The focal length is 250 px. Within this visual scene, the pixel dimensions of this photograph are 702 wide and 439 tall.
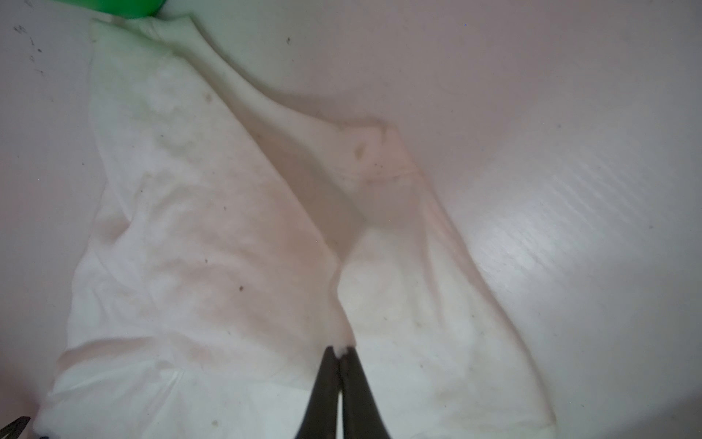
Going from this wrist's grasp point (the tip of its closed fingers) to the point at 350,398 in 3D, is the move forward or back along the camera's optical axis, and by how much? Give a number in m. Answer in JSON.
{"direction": "back", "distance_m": 0.027}

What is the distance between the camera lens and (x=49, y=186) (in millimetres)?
251

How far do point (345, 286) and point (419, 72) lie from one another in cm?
11.5

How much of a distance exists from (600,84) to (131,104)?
264mm

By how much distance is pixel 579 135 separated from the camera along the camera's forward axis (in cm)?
11.0

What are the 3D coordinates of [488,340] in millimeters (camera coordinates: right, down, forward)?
(81, 62, 133)

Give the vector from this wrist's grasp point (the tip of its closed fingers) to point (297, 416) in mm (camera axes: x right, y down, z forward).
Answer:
(-31, 96, 98)

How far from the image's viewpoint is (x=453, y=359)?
0.14m

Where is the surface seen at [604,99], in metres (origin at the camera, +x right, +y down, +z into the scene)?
(0.114, -0.047, 0.105)

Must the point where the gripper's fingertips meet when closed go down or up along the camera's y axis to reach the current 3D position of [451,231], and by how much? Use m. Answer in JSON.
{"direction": "up", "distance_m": 0.044}

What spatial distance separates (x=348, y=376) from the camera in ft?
0.24

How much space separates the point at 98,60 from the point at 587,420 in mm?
369

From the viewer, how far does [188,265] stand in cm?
15.7

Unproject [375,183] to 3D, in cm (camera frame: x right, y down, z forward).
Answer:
(2.1, -1.9, 14.1)

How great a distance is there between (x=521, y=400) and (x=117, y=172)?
0.985 ft

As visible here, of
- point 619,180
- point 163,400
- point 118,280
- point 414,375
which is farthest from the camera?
point 163,400

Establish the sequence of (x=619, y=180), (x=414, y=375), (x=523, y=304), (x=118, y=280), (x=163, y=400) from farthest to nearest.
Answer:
(x=163, y=400)
(x=118, y=280)
(x=414, y=375)
(x=523, y=304)
(x=619, y=180)

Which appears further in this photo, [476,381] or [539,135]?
[476,381]

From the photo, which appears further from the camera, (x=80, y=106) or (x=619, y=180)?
(x=80, y=106)

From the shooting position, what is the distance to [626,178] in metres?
0.11

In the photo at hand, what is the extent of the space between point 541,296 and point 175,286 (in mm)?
215

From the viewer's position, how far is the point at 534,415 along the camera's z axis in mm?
136

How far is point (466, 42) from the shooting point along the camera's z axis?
0.12m

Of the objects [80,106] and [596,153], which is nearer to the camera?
[596,153]

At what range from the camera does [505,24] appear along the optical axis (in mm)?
111

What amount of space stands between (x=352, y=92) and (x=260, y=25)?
0.07 metres

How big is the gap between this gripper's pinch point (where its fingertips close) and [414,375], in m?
0.08
